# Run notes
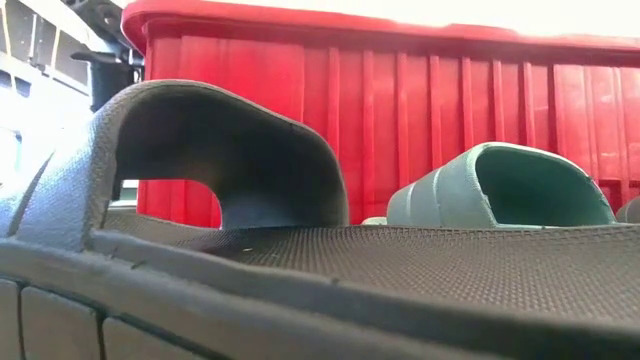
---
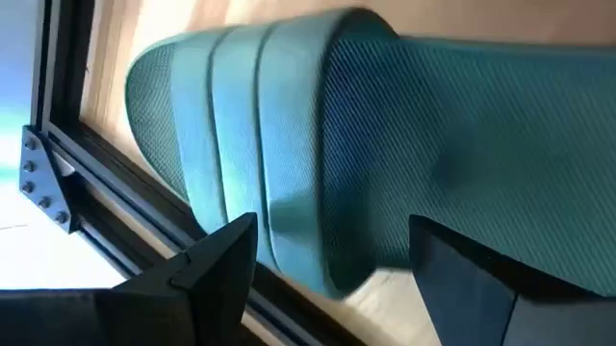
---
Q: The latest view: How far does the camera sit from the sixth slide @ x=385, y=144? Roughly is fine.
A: 109 millimetres
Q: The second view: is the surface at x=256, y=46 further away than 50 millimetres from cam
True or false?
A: True
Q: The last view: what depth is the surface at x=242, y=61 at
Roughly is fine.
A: 107 millimetres
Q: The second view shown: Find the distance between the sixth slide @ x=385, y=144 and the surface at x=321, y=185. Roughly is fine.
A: 26 millimetres
